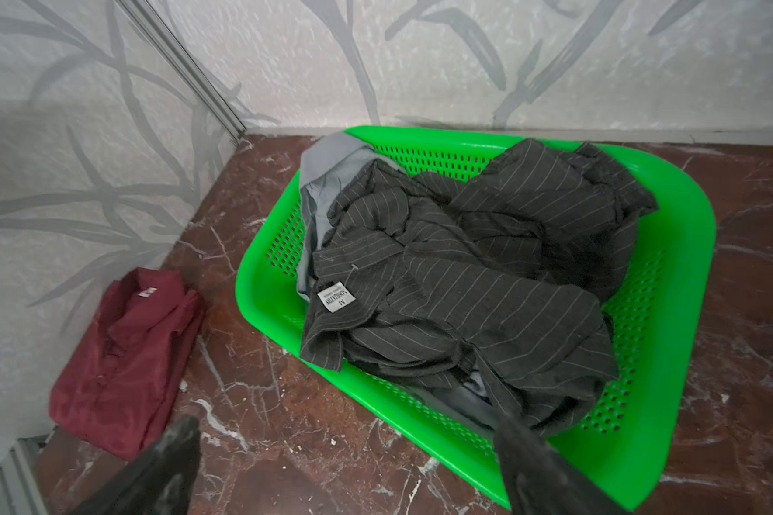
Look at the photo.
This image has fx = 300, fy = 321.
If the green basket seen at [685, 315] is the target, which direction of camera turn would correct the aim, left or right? Right
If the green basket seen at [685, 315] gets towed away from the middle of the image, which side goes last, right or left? Left
